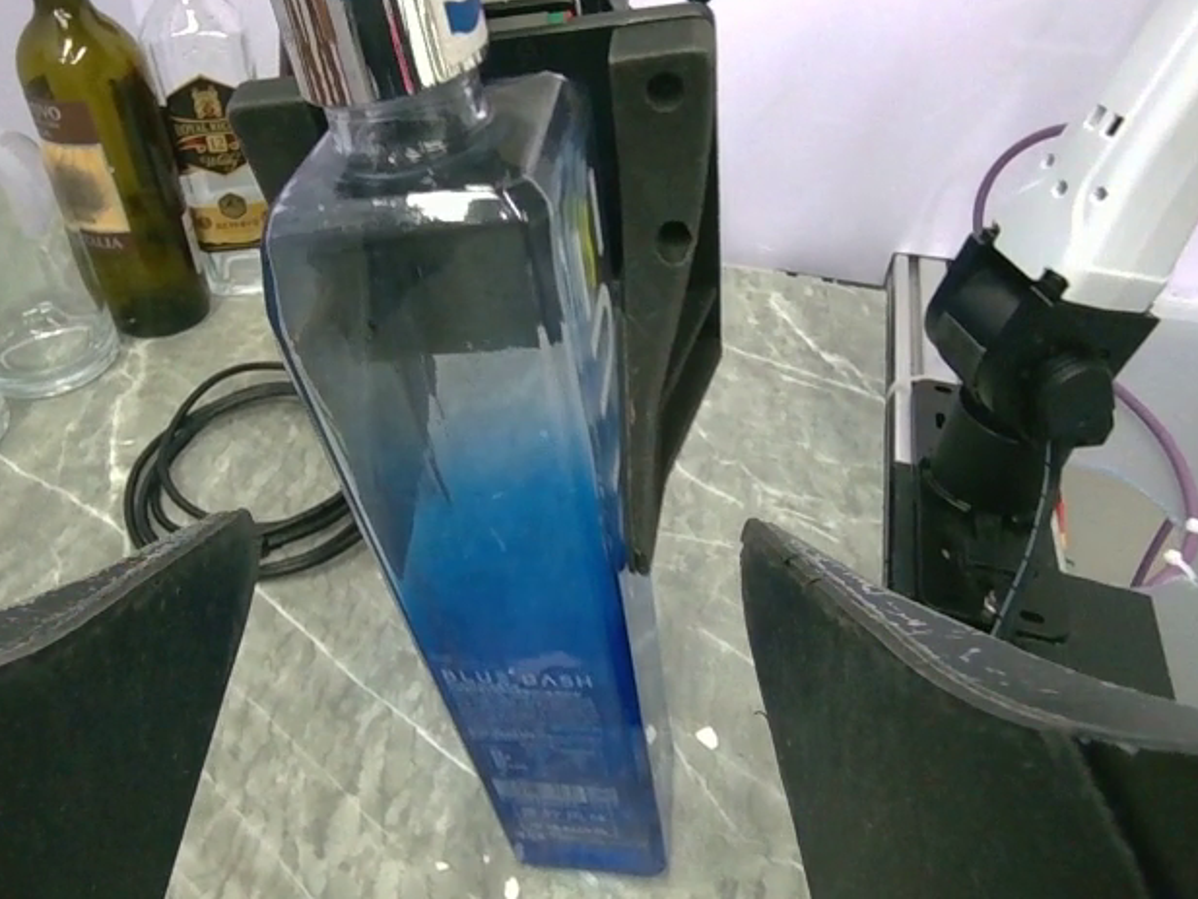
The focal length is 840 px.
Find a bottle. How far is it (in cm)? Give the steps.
Pixel: (94, 111)
Endpoints: (48, 166), (165, 131)
Span in pixels = sqrt((165 - 48)**2 + (166 - 131)**2) = 122 px
Actual span ~ 7.5 cm
Depth = focal length * actual span / span in pixels = 840 * 7.5 / 122 = 51.6 cm
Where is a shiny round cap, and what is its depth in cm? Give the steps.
Pixel: (379, 24)
Endpoints: (282, 36), (486, 36)
Span in pixels = 486 - 282 = 204 px
Actual span ~ 3.4 cm
Depth = focal length * actual span / span in pixels = 840 * 3.4 / 204 = 14.0 cm
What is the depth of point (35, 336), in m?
0.556
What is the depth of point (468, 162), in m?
0.138
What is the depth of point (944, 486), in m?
0.462
